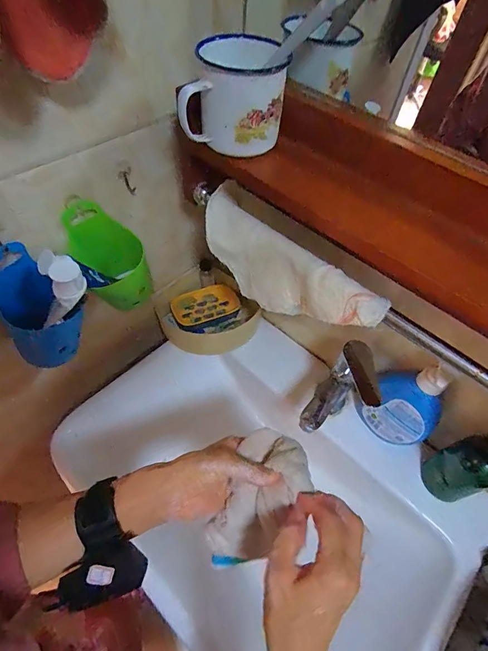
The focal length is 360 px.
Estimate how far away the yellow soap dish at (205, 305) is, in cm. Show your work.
Edges: (172, 316), (237, 295)
Real size ~ 13.7 cm
Size in pixels = sqrt((237 - 172)**2 + (316 - 295)**2) = 68 px
Distance from the camera = focal length * real size / size in pixels = 360 * 13.7 / 68 = 72.5 cm
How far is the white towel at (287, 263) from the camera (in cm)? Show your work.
Edges: (208, 199), (373, 327)
Real size ~ 27.0 cm
Size in pixels = sqrt((373 - 208)**2 + (327 - 199)**2) = 209 px
Distance from the camera = focal length * real size / size in pixels = 360 * 27.0 / 209 = 46.5 cm
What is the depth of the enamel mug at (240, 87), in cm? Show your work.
Edges: (235, 33), (235, 157)
Real size ~ 13.4 cm
Size in pixels = 157 - 33 = 124 px
Distance from the camera = focal length * real size / size in pixels = 360 * 13.4 / 124 = 38.9 cm
